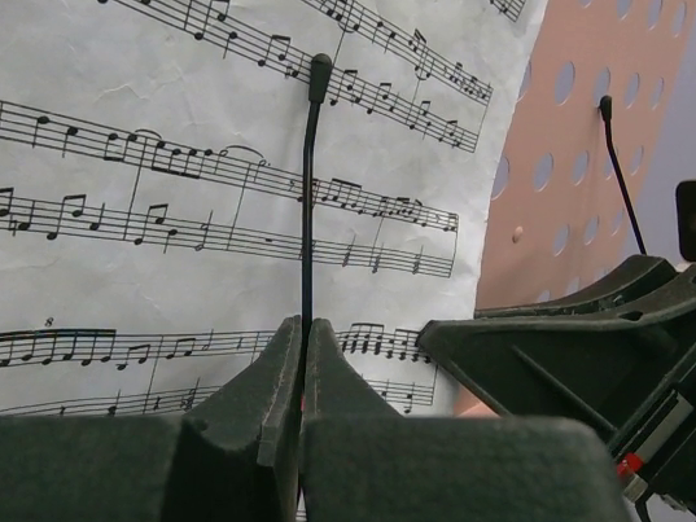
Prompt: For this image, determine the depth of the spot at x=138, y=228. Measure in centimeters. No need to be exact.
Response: 13 cm

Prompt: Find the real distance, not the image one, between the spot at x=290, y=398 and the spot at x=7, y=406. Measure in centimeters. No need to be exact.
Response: 8 cm

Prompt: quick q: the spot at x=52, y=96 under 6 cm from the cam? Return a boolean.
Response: false

